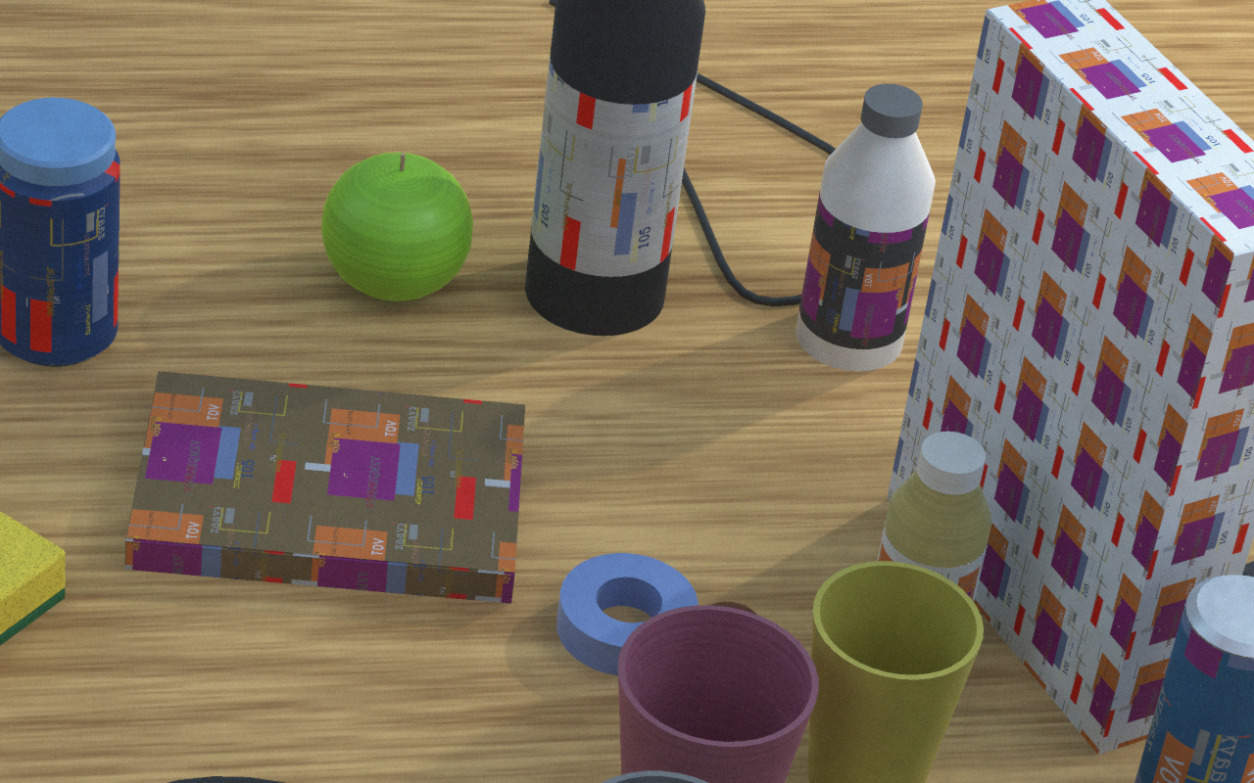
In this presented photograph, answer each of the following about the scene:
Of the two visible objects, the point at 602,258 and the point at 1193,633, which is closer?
the point at 1193,633

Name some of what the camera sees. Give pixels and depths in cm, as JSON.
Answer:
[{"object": "book", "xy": [328, 487], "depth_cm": 168.6}]

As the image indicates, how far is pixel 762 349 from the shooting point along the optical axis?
183.8cm

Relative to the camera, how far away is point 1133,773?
63.73 inches

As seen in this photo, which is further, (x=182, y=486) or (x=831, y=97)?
(x=831, y=97)

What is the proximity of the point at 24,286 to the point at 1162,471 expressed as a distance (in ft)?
1.912

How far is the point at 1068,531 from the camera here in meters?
1.604

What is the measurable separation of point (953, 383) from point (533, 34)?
0.484 metres

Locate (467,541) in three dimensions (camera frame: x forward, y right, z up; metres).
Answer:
(1.666, -0.077, -0.073)

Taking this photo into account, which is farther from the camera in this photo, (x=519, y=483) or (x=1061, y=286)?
(x=519, y=483)

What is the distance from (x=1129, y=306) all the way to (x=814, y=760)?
0.833 feet

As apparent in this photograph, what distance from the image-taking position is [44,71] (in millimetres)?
1966

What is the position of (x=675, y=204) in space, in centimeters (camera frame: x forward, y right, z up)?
(180.6, 2.5, 9.8)

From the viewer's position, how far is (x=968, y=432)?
166.5 centimetres

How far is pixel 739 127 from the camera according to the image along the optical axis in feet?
6.548

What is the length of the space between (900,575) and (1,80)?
0.670 m

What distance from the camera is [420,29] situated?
2.040 meters

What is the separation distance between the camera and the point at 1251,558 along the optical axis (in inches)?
68.81
